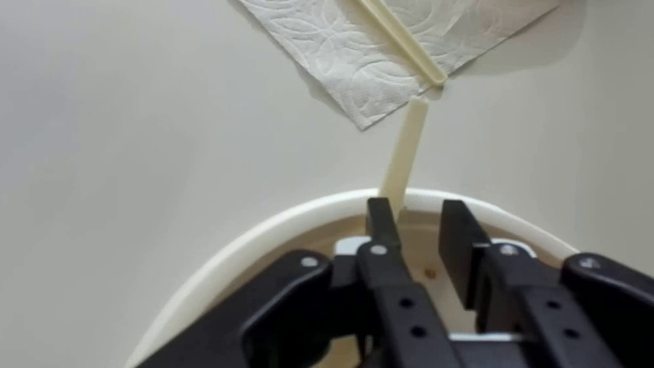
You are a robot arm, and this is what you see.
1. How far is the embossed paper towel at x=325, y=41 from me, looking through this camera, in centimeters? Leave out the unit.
26.0
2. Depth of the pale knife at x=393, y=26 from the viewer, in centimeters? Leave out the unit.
27.1
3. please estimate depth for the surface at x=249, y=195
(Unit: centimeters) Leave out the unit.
20.8
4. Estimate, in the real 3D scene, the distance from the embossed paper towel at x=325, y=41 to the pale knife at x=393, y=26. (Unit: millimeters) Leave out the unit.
42
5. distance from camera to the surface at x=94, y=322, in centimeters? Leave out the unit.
17.3
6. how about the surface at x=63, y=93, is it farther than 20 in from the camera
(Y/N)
N
